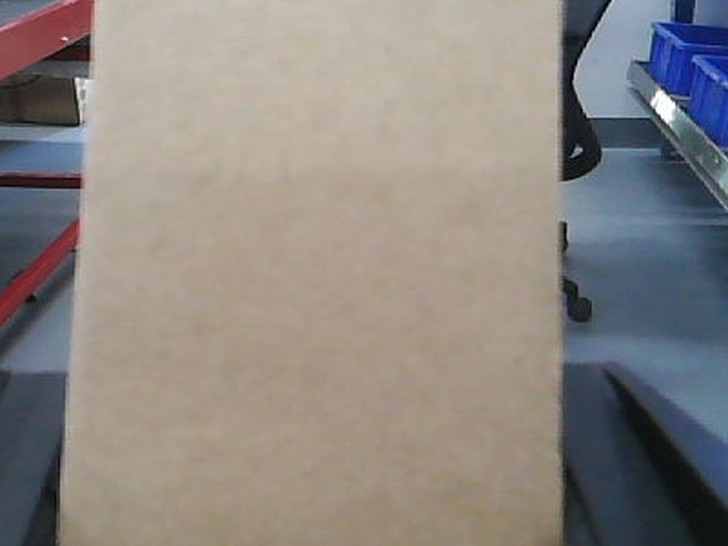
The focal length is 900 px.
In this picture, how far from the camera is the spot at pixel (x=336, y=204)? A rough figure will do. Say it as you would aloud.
eighty-three millimetres
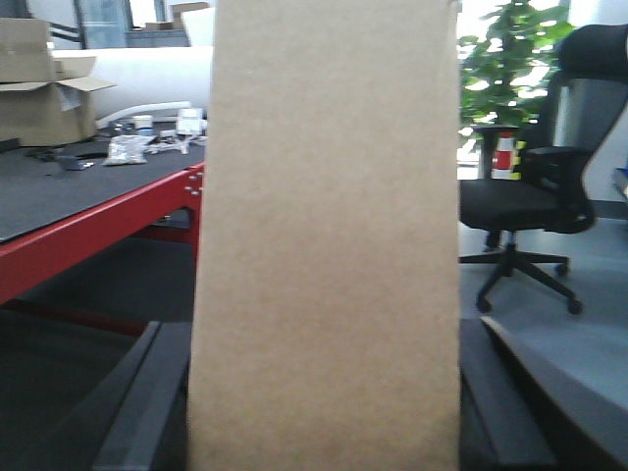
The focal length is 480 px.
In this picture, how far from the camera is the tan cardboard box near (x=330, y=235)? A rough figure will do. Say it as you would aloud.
eighty-seven millimetres
